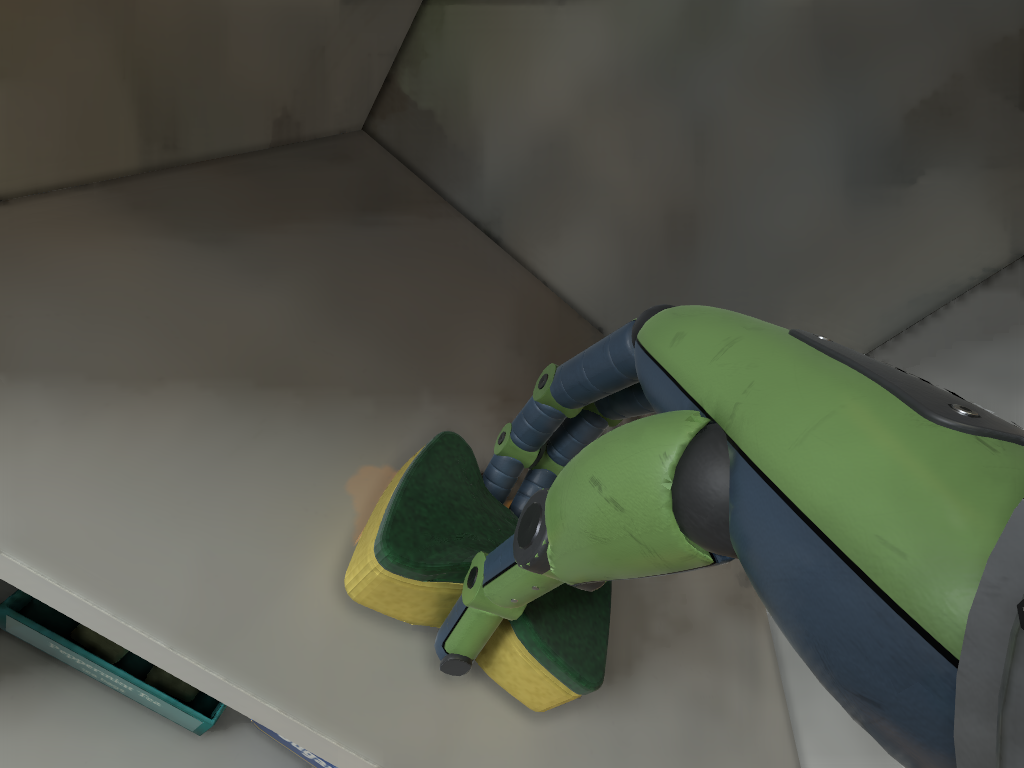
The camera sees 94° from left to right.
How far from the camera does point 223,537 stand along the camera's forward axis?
0.494ft

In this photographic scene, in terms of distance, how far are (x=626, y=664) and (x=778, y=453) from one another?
0.196 meters

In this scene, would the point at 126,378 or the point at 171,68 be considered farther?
the point at 171,68

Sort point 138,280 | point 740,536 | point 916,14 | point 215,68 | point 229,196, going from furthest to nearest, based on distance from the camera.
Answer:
1. point 916,14
2. point 229,196
3. point 215,68
4. point 138,280
5. point 740,536

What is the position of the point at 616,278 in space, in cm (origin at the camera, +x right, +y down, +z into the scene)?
(8.9, -9.0, 41.0)

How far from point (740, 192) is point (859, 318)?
0.143 m

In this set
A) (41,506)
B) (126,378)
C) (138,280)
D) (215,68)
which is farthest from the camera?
(215,68)

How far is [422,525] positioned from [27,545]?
101 mm

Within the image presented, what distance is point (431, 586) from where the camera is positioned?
156mm

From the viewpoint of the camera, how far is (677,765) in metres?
0.203

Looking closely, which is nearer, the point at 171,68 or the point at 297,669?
the point at 297,669

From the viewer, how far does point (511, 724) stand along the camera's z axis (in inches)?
6.70

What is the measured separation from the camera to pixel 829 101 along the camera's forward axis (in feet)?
1.034

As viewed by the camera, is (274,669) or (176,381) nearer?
(274,669)

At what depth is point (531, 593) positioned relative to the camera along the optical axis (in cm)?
13.4

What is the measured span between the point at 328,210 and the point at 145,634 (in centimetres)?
24.0

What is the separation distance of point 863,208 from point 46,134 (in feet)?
1.483

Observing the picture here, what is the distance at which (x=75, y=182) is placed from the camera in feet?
0.639

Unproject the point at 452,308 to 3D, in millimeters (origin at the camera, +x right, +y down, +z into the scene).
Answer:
(-39, -49, 311)

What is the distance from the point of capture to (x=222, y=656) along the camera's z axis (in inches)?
5.23

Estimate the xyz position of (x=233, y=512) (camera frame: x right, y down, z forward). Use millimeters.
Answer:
(-91, 42, 157)

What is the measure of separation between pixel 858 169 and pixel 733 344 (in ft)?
1.127

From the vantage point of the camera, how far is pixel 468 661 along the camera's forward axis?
6.12 inches
